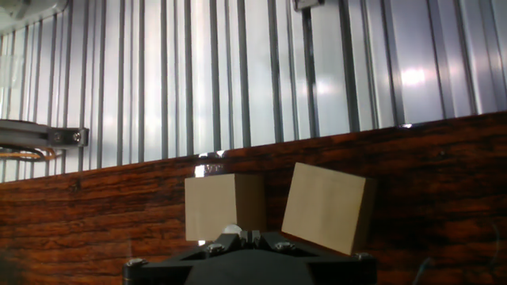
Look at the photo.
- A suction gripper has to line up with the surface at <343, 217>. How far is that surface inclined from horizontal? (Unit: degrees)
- 2°
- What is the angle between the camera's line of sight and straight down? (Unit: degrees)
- 29°
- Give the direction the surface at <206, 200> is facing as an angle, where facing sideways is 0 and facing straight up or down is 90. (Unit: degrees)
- 89°
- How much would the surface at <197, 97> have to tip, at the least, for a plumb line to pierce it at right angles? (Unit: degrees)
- 0°
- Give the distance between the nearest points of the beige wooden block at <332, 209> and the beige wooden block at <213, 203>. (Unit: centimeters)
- 4 centimetres
